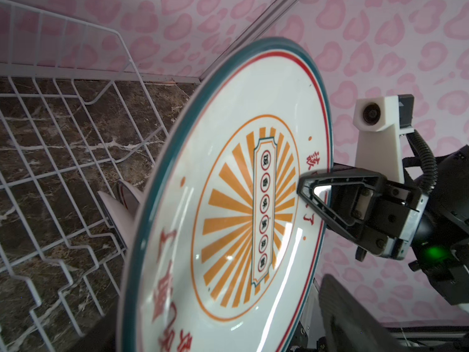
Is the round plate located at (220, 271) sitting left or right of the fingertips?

Left

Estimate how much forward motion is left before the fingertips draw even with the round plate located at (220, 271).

Approx. 0.8 in

